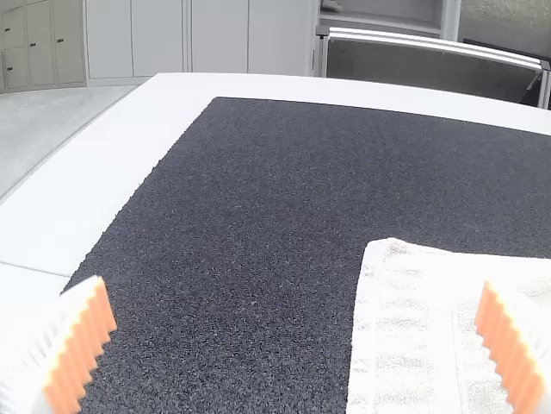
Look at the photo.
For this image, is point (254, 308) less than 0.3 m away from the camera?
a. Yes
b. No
b. No
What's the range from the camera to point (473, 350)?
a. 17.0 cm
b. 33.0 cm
b. 33.0 cm
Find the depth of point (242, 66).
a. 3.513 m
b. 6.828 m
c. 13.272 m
a. 3.513 m
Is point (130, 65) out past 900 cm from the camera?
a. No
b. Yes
a. No
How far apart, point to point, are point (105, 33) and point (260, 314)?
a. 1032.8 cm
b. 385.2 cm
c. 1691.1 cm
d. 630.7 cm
b. 385.2 cm
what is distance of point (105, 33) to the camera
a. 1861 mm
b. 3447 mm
b. 3447 mm
